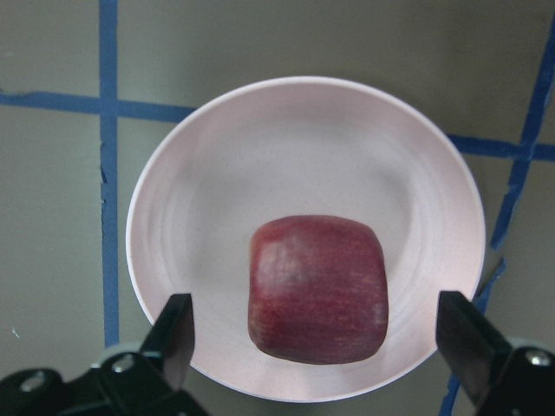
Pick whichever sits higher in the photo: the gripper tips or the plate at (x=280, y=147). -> the plate at (x=280, y=147)
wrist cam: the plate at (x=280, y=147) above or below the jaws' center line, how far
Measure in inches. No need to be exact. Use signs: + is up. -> 2
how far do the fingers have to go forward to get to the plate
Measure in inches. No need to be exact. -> 3
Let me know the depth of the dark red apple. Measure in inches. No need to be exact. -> 7
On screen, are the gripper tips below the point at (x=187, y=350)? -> no
